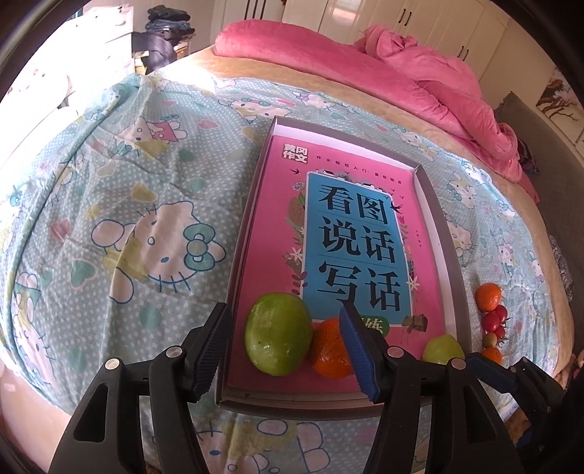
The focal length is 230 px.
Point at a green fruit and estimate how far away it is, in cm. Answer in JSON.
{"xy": [278, 326], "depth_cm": 12.4}
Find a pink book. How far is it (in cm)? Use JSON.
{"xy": [345, 218], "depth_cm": 22.5}
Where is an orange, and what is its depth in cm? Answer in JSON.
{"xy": [327, 354], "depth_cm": 12.7}
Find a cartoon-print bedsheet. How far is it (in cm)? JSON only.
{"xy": [120, 224], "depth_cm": 16.5}
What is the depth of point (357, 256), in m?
0.204
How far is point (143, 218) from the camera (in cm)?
17.7
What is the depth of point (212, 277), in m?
0.165
